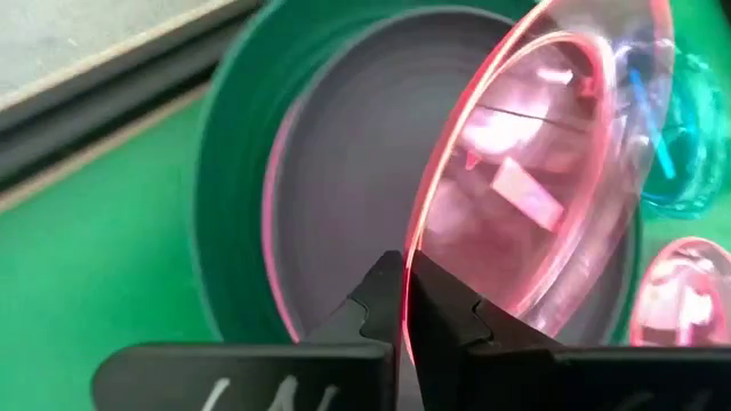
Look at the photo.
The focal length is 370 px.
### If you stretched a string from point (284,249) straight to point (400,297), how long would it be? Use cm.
7.6 cm

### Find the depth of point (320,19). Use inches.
6.2 in

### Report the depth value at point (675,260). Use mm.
291 mm

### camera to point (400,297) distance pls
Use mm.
76 mm

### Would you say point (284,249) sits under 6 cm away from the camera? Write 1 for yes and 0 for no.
0

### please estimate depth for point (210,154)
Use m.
0.133 m

